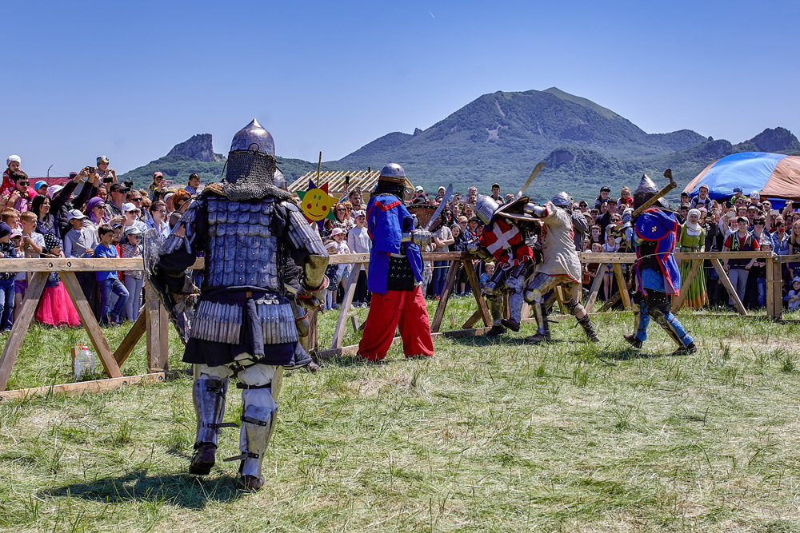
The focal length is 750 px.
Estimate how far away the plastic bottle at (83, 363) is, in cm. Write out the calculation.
Edges: (81, 346), (81, 378)
True size ≈ 25.8 cm
Size in pixels = 378 - 346 = 32 px
Distance = focal length · true size / size in pixels = 750 · 25.8 / 32 = 604.7 cm
